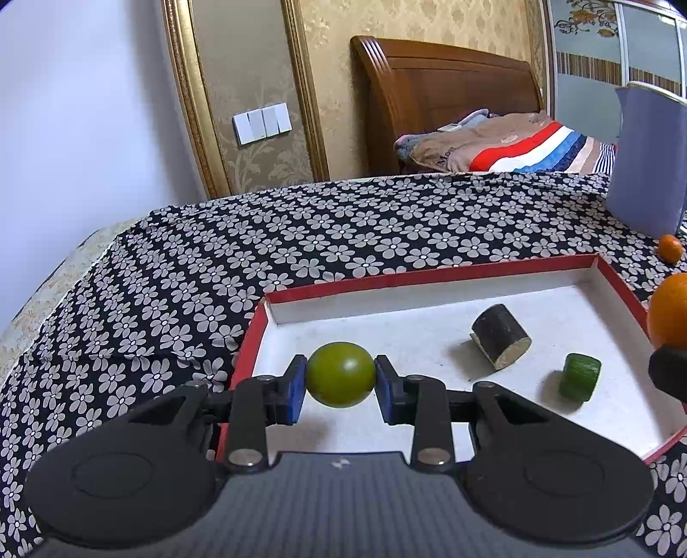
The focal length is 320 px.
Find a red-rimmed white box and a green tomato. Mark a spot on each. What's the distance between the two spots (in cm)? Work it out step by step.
Red-rimmed white box: pixel (571, 303), depth: about 23.9 cm
Green tomato: pixel (339, 372), depth: about 13.4 cm
Gap in the image plane: about 21.3 cm
Depth gap = 23.9 - 13.4 = 10.5 cm
Total distance = sqrt(gap in the image plane^2 + depth gap^2) = sqrt(21.3^2 + 10.5^2) = 23.7 cm
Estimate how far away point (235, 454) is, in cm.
6.0
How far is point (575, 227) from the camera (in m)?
0.350
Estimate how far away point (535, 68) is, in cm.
181.0
